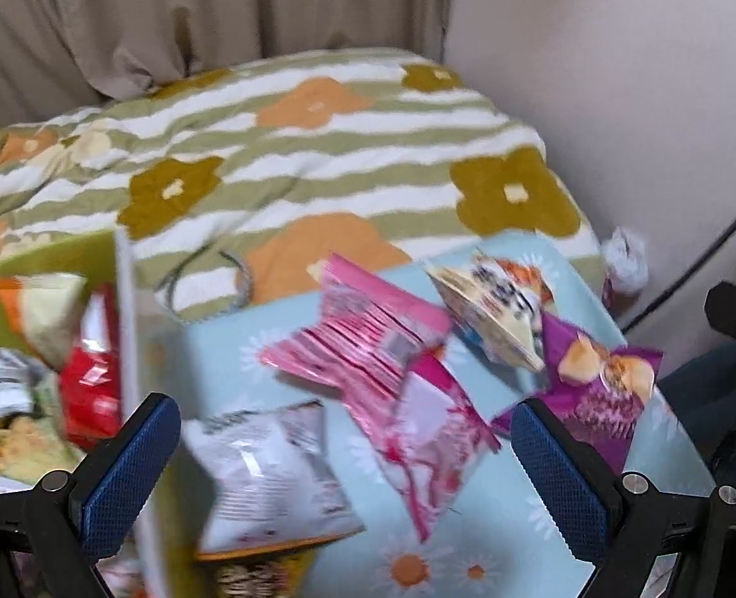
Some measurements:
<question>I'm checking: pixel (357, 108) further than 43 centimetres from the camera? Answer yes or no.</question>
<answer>Yes.</answer>
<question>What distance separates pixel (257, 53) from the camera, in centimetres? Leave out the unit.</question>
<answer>104.2</answer>
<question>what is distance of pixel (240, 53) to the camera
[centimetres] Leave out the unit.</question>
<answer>100.9</answer>
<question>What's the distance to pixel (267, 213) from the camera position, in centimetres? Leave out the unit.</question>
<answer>69.5</answer>
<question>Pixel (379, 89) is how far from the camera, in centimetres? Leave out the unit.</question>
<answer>95.1</answer>
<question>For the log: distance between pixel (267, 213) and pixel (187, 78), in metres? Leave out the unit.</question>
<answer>0.692</answer>
